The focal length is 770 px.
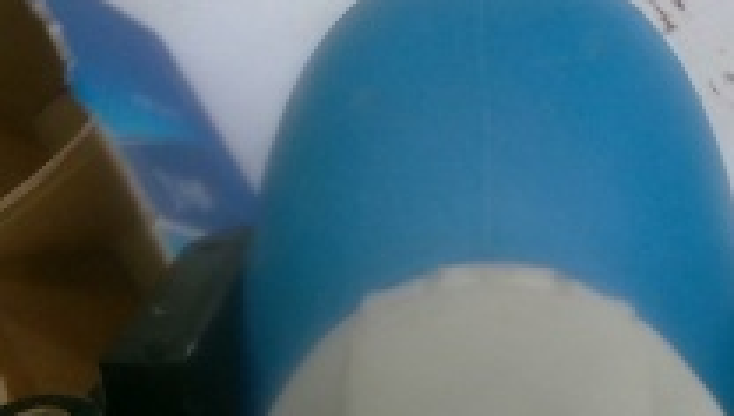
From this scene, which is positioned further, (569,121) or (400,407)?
(569,121)

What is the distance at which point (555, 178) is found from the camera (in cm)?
7.3

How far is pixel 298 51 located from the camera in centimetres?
45.4

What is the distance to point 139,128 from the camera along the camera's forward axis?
0.34 meters

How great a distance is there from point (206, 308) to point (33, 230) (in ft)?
0.96

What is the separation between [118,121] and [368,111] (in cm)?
25.5

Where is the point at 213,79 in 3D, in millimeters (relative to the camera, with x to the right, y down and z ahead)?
(-90, -76, 462)

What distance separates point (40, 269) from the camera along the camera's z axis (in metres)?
0.38

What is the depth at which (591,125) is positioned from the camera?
0.08 meters

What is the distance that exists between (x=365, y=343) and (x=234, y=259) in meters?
0.04

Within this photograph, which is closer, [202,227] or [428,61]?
[428,61]

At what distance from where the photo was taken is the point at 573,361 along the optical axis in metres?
0.06

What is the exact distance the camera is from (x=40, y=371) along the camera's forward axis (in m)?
0.34

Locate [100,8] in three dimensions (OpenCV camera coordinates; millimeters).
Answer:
(-131, -98, 388)

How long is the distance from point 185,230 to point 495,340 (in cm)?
26.8

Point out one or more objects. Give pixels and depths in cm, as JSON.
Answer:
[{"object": "blue bottle", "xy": [495, 216], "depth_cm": 7.0}]

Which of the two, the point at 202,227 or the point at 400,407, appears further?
the point at 202,227

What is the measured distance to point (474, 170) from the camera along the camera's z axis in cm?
7.4
